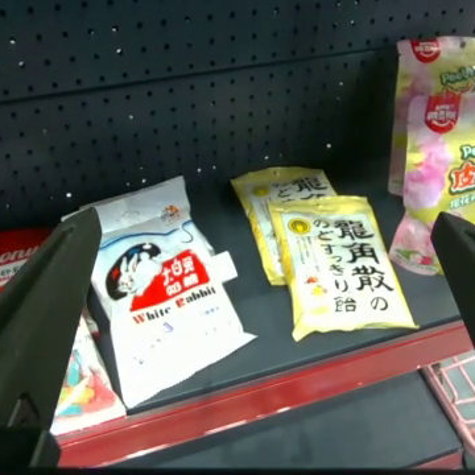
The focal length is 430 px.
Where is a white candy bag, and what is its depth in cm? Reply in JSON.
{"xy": [177, 329], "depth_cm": 42.1}
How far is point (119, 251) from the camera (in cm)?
45.5
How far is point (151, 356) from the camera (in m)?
0.409
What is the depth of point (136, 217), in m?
0.488
